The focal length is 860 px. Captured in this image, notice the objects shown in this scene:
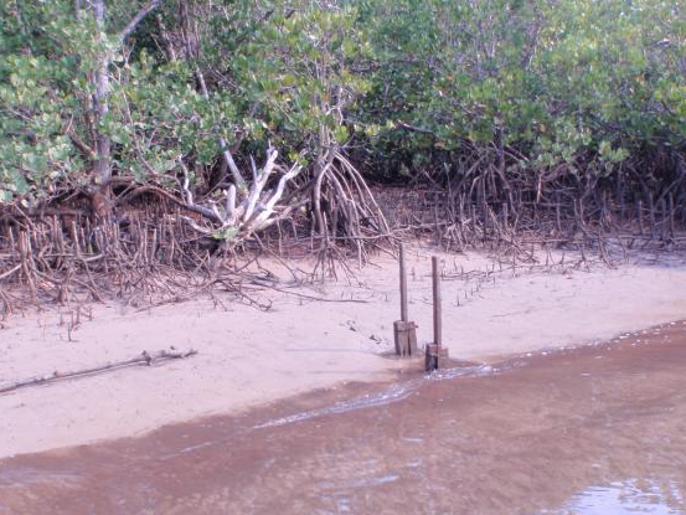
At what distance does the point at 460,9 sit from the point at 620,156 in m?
3.05

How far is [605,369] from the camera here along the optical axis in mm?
7166

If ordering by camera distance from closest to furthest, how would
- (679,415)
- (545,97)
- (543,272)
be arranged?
(679,415) < (543,272) < (545,97)

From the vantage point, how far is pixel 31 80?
338 inches

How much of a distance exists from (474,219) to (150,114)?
4862 millimetres

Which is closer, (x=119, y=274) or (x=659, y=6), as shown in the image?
(x=119, y=274)

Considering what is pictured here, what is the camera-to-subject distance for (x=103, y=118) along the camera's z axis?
8872mm

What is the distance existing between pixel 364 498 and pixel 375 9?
936 cm

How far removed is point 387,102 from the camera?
1290 cm

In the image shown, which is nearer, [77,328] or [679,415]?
[679,415]

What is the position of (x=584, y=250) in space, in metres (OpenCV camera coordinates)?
(3.33, -0.10, 11.69)

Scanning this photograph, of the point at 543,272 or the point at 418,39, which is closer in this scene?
the point at 543,272

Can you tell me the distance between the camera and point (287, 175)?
1051cm

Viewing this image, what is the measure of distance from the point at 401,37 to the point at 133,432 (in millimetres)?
8479

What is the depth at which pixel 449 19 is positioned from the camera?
12108mm

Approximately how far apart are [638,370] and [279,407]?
3128 millimetres

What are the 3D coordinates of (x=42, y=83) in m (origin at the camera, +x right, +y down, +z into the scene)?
(-3.08, -1.78, 8.96)

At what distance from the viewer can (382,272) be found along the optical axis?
10.1m

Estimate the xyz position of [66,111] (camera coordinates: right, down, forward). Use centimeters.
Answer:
(-283, -150, 893)

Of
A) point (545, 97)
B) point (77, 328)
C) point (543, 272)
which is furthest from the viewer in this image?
point (545, 97)

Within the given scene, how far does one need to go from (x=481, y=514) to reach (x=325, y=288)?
487 cm

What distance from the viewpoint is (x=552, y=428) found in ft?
18.9

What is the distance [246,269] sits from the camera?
9559 mm
